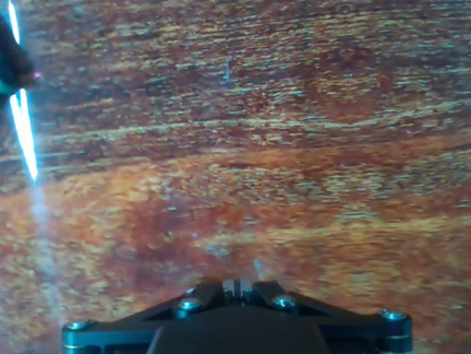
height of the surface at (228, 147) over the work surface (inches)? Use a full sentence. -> The surface at (228, 147) is 0.0 in above the work surface.
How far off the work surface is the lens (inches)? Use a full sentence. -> The lens's height over the work surface is 10.5 in.
